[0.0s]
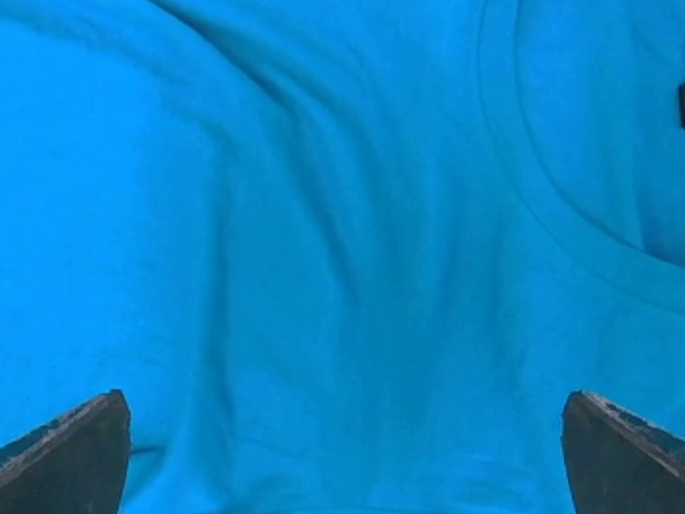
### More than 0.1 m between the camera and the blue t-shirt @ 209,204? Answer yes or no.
Yes.

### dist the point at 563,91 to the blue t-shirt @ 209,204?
About 0.158 m.

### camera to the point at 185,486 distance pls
About 0.324 m.

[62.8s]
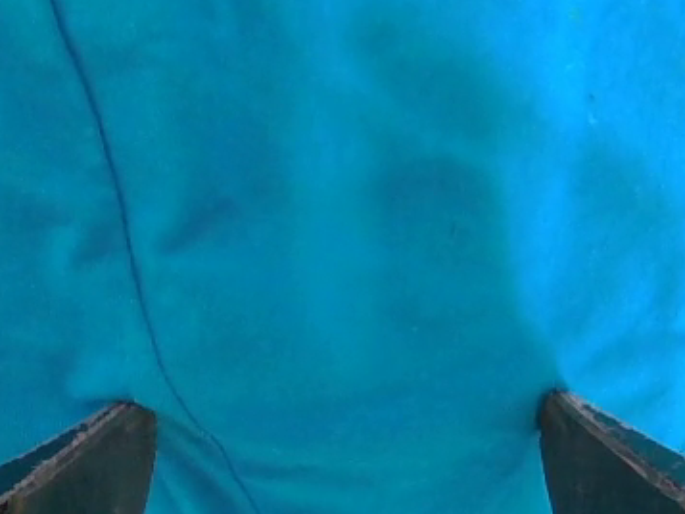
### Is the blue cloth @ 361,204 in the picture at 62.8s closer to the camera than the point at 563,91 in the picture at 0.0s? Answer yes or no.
Yes.

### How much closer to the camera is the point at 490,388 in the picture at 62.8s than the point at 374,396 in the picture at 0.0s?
0.172 m.

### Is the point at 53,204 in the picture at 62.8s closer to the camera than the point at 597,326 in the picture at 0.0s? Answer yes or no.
Yes.

